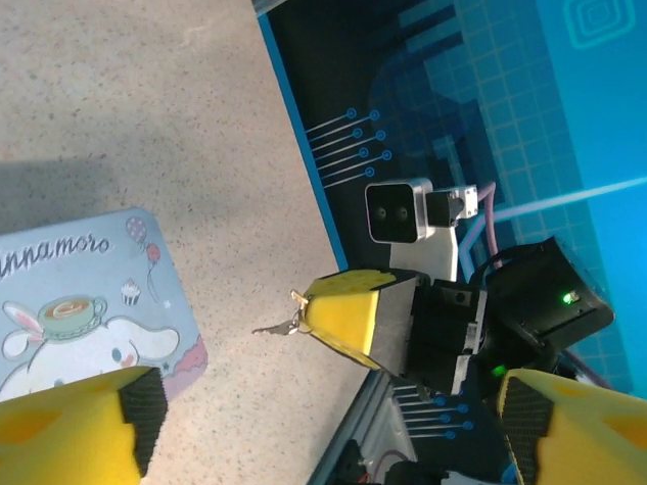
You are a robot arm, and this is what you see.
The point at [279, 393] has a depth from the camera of 48.4 cm.
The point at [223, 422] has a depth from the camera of 39.3 cm.
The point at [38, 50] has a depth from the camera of 31.7 cm.
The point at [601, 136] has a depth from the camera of 58.6 cm.
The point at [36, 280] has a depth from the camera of 20.5 cm.
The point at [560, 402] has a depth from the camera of 7.2 cm.
